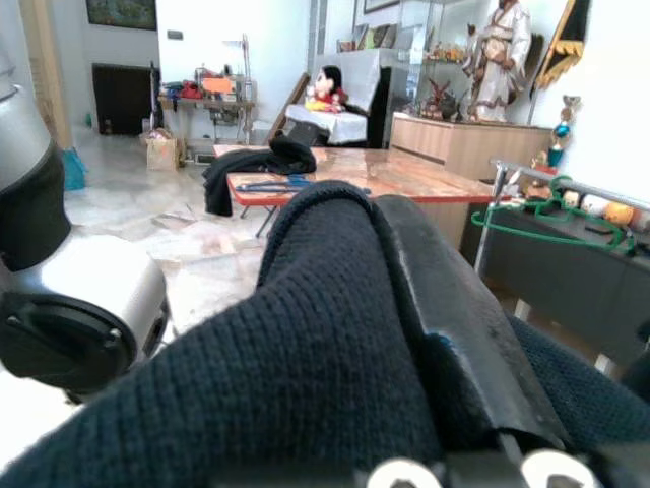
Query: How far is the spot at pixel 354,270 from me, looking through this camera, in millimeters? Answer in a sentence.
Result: From the viewpoint of this photo, the spot at pixel 354,270 is 98 mm away.
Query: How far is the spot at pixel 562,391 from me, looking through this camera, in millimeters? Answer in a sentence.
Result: The depth of the spot at pixel 562,391 is 94 mm.
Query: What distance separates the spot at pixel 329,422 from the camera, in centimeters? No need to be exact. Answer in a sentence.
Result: Seen from the camera, the spot at pixel 329,422 lies at a depth of 7 cm.
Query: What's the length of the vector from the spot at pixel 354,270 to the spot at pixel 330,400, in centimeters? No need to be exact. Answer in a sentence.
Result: distance from the spot at pixel 354,270 to the spot at pixel 330,400 is roughly 3 cm
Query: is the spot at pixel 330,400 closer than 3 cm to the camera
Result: Nope
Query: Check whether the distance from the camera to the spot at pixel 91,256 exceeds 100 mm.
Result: Yep
